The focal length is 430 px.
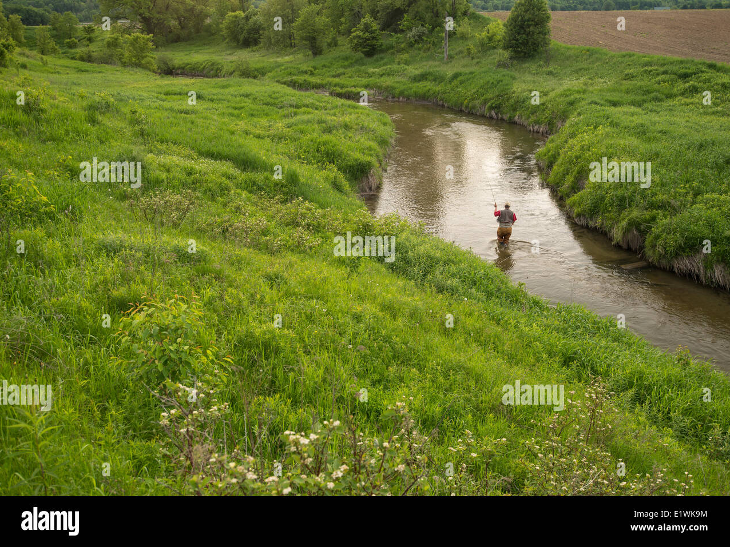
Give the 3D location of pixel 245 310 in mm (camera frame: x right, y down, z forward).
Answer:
(-1983, 608, 7169)

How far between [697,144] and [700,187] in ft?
12.4

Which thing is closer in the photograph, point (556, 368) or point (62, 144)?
point (556, 368)

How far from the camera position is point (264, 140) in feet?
62.7

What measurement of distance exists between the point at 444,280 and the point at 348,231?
3.25m

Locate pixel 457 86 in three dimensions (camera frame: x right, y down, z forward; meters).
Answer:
(8.61, -17.48, 40.39)

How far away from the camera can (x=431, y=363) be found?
6.88 meters

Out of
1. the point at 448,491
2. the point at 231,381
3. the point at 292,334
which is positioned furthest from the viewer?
the point at 292,334

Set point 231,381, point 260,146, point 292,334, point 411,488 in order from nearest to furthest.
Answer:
point 411,488 < point 231,381 < point 292,334 < point 260,146

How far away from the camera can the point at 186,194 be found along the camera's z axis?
12291 millimetres

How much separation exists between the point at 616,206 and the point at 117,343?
1638 cm

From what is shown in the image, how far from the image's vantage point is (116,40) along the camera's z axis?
54.0 m

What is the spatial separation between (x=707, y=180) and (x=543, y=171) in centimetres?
868

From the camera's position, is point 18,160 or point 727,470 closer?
point 727,470

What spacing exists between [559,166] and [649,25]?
1905 inches

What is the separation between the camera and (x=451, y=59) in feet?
158

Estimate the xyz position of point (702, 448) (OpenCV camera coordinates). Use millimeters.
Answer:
(4947, 2578, 6361)

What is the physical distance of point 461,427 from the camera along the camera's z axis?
5.71m

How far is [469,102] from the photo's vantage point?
37421 millimetres

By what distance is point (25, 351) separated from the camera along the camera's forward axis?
5.17 m

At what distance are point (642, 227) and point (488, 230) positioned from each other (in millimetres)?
5024

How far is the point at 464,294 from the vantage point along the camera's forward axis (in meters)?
10.3

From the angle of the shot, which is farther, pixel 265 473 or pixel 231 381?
pixel 231 381
